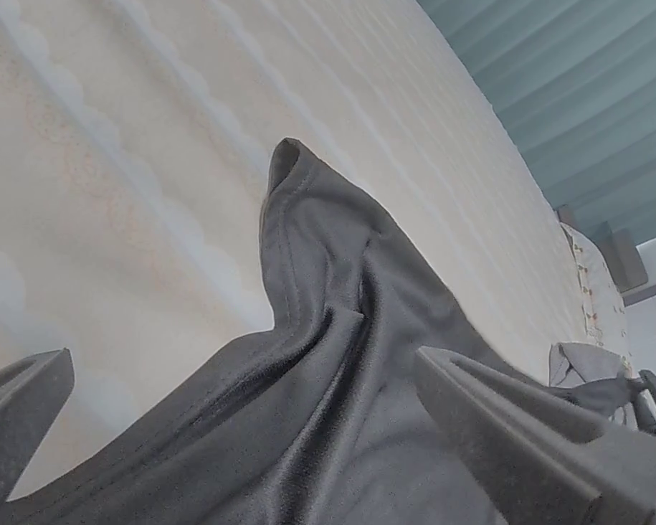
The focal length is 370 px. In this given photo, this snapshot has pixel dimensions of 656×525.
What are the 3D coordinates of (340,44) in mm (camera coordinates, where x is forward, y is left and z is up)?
(362, -23, 232)

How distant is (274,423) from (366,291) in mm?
96

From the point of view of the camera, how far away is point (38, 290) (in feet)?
0.346

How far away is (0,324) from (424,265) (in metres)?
0.256

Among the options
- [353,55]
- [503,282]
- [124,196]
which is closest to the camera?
[124,196]

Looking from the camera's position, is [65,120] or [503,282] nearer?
[65,120]

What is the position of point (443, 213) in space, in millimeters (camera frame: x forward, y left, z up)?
(404, -125, 49)

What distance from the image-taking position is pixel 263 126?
221 millimetres

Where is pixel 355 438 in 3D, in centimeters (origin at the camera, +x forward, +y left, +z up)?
(17.9, -1.5, -8.4)

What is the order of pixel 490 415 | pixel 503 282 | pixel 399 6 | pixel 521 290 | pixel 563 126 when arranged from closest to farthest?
pixel 490 415, pixel 503 282, pixel 521 290, pixel 399 6, pixel 563 126

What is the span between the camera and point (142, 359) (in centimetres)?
13.1

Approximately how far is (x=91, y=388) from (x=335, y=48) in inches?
14.53

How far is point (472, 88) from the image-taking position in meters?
0.971

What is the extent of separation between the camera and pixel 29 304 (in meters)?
0.102

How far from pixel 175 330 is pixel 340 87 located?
0.884 feet

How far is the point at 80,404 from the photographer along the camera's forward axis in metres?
0.109

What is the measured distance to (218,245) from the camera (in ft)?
0.562

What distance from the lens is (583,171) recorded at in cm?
147.8

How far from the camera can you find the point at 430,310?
0.922 feet

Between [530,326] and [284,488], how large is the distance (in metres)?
0.502

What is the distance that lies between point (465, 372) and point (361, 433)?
12.7 centimetres

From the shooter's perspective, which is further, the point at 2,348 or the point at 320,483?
the point at 320,483

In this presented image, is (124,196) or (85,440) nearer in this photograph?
(85,440)
